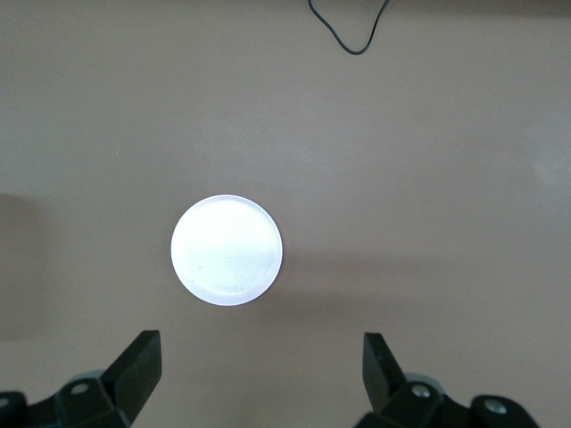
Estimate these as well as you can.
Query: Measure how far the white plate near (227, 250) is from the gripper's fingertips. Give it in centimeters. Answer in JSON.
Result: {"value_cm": 42.6}
